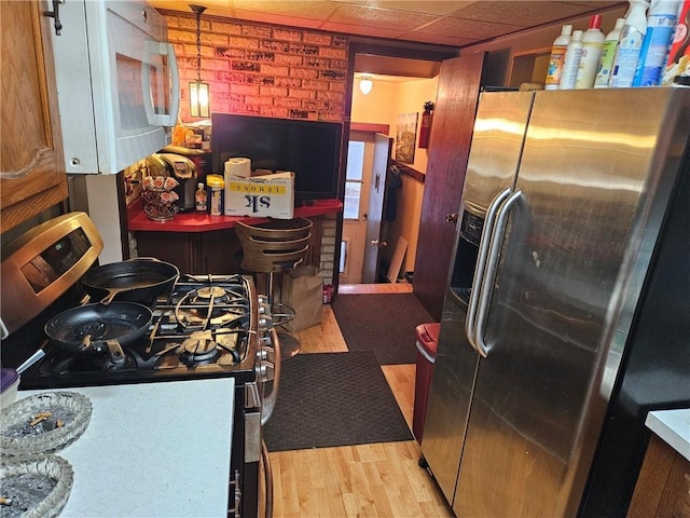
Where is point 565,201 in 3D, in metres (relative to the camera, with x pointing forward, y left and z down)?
(1.28, -0.62, -0.16)

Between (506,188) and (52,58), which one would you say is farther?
(506,188)

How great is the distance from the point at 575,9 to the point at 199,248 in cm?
262

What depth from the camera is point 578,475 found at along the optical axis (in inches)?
49.9

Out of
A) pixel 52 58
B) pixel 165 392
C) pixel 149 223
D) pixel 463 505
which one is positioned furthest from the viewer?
pixel 149 223

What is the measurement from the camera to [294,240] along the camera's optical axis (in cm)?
292

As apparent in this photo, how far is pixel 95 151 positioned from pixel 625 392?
1423 mm

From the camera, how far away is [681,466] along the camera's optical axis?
1.14 meters

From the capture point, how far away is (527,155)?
1424 mm

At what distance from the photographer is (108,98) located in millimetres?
940

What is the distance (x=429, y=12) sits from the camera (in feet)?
8.40

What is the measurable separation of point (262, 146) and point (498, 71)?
5.71 ft

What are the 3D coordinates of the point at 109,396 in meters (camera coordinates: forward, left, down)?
(1.11, 0.58, 0.34)

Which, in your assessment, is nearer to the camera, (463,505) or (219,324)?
(219,324)

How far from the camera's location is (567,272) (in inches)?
50.0

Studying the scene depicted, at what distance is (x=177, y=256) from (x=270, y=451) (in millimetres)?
1438

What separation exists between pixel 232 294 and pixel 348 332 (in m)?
1.88

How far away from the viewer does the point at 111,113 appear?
3.13 feet

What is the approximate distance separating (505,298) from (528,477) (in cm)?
57

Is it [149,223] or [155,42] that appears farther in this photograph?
[149,223]

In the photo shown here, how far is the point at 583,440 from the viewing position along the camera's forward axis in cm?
125

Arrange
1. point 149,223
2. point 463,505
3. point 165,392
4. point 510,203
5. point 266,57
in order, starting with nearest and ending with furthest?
point 165,392 < point 510,203 < point 463,505 < point 149,223 < point 266,57

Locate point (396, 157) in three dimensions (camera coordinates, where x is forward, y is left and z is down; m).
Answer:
(5.72, -0.64, -1.28)
